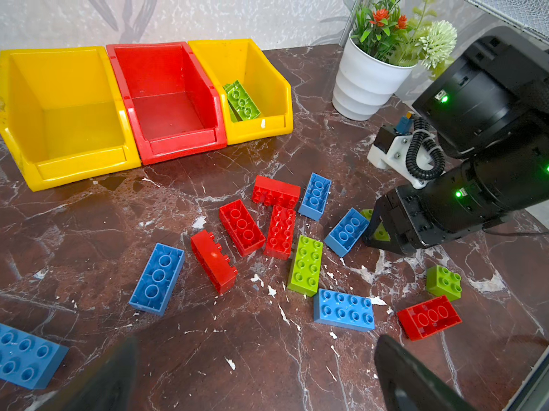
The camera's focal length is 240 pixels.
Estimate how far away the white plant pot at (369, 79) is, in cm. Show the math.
Actual span ≈ 10.7 cm
Edges: (337, 73), (390, 96)
Span in pixels = √((390 − 337)² + (96 − 73)²) = 58 px
Distance = focal length × actual span ÷ span in pixels = 240 × 10.7 ÷ 58 = 44.3 cm
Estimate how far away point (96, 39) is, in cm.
44.3
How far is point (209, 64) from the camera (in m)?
0.430
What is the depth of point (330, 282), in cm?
30.6
